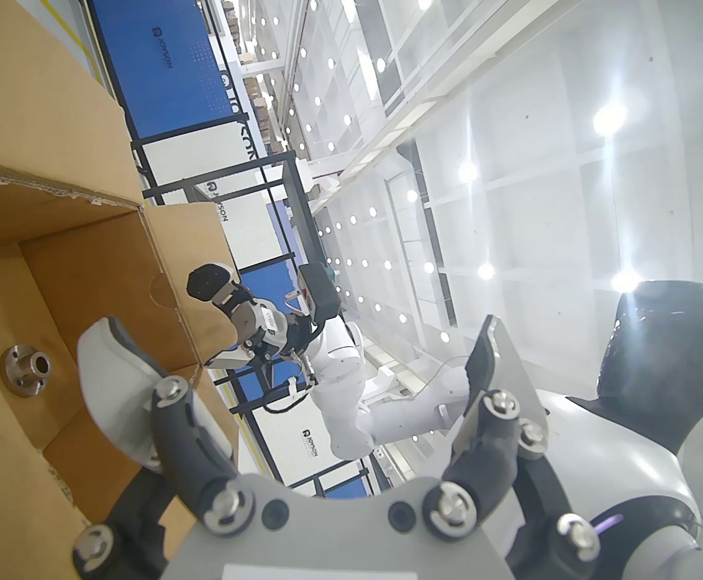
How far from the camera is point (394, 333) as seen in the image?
7.877m

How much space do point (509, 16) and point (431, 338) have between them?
17.947 ft

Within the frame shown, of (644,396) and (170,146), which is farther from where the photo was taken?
(170,146)

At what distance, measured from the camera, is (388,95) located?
588.1cm

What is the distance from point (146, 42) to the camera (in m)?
2.438

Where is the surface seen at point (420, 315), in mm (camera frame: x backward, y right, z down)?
(-6934, 1601, 586)

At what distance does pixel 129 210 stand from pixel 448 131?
5884 mm

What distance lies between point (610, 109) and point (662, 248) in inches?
65.06

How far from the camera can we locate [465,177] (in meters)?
5.127

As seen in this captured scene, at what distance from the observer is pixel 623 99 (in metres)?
3.143

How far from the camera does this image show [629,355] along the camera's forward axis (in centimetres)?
45.5

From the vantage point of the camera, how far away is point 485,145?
4704 mm

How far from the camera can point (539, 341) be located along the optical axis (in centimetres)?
464.6

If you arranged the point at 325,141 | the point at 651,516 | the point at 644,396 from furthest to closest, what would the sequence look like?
1. the point at 325,141
2. the point at 644,396
3. the point at 651,516

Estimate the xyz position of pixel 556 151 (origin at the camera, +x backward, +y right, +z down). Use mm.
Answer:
(-3895, 2656, -1789)

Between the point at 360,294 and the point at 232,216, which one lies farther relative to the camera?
the point at 360,294

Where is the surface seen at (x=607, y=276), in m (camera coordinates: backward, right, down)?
(-3.754, 3.243, -0.182)

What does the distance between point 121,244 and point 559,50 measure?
16.614ft

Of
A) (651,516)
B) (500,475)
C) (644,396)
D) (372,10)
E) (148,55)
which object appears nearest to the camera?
(500,475)

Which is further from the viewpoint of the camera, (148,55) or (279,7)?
(279,7)

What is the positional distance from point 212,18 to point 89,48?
107.4 cm

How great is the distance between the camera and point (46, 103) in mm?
180

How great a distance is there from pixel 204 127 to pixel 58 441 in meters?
3.085
